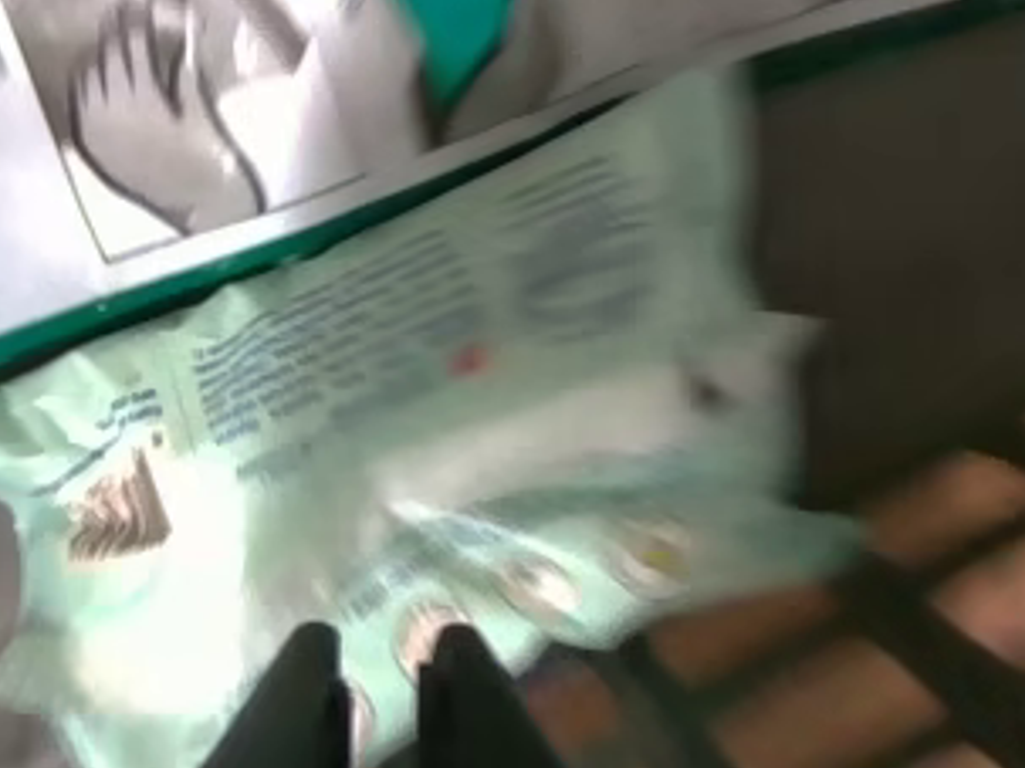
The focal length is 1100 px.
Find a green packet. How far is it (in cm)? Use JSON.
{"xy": [451, 427], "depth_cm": 16.1}
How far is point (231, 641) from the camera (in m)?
0.153
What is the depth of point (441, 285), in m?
0.158
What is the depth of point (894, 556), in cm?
16.2
